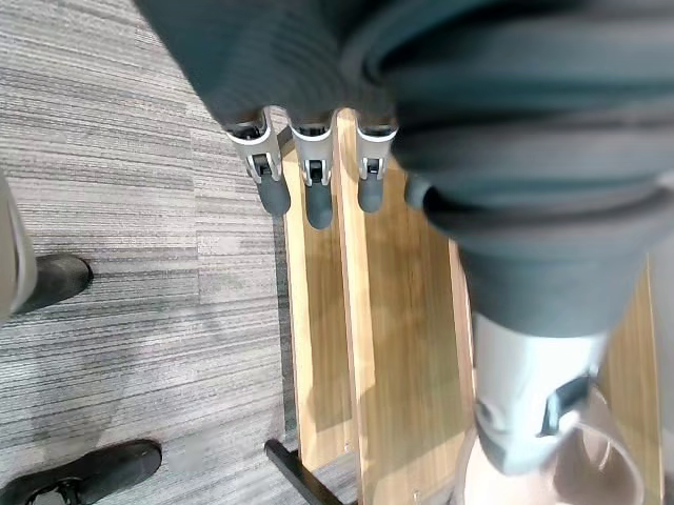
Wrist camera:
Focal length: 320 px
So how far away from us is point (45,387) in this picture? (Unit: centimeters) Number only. 43.8
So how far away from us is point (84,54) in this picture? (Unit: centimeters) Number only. 47.7
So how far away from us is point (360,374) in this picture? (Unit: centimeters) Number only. 38.8
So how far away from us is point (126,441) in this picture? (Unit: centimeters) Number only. 48.6
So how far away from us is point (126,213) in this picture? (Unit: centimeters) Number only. 49.7
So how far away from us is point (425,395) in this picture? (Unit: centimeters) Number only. 43.6
